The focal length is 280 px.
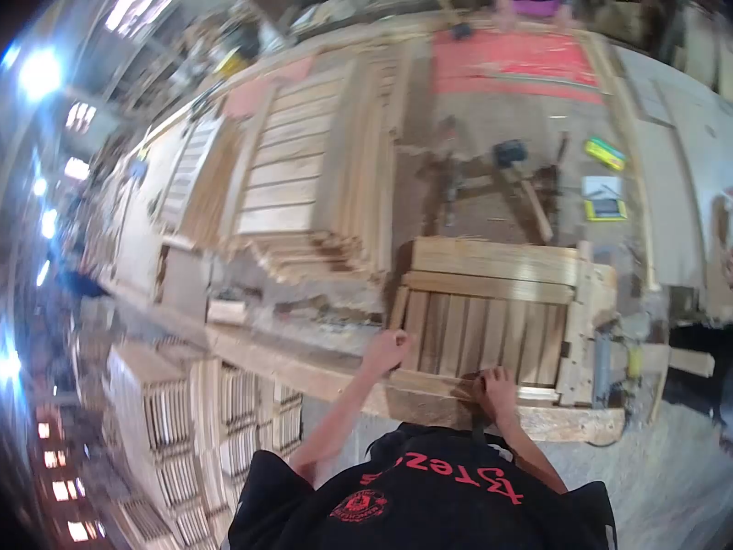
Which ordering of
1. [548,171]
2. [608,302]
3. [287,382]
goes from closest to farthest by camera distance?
[608,302] → [548,171] → [287,382]

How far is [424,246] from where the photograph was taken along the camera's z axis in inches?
27.64

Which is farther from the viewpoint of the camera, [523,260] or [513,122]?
[513,122]

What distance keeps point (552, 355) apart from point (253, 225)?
2.413ft

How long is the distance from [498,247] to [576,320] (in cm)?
27.7

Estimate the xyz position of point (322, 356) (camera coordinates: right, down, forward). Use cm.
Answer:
(-13.4, 24.6, 82.2)

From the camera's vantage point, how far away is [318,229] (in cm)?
46.3

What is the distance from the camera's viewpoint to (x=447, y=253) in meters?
0.677

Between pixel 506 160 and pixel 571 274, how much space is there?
353 millimetres

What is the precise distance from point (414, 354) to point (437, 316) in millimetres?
120

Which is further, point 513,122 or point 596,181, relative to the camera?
point 513,122

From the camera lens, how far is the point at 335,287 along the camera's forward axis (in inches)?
34.18

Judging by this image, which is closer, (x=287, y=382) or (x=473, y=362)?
(x=473, y=362)

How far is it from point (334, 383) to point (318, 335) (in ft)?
0.516

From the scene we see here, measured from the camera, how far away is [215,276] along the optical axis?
1.107m

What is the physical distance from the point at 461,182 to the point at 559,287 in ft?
1.262

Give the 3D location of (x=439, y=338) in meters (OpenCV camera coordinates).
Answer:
(0.184, 0.161, 0.689)

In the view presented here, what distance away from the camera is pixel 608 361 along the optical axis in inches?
18.40

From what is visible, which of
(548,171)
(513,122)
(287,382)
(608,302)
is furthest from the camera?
(287,382)

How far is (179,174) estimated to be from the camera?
0.860 meters

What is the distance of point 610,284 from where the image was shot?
0.506 meters

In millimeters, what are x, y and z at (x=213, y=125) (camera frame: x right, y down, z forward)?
(-573, -542, 818)

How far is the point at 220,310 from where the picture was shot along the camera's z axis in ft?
3.296
